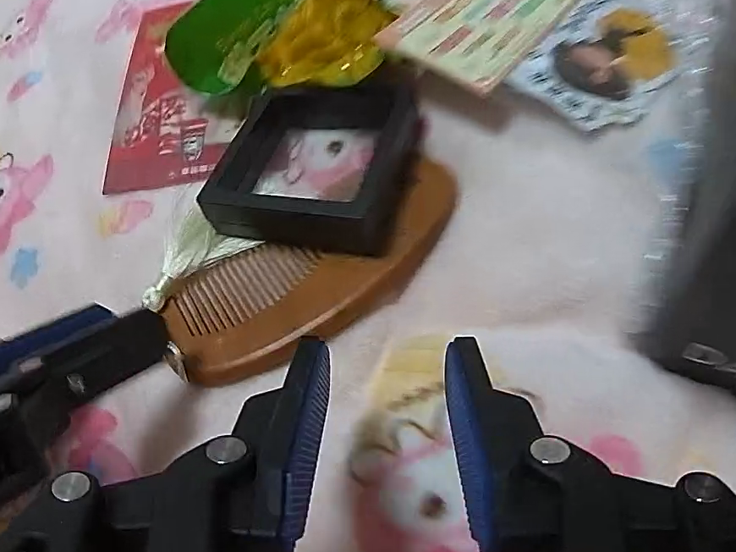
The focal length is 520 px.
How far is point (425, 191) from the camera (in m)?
0.186
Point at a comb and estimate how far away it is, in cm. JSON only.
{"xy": [309, 289], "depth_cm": 17.3}
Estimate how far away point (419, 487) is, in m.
0.135
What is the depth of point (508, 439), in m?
0.082
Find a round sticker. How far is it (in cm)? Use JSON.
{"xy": [605, 57], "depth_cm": 20.1}
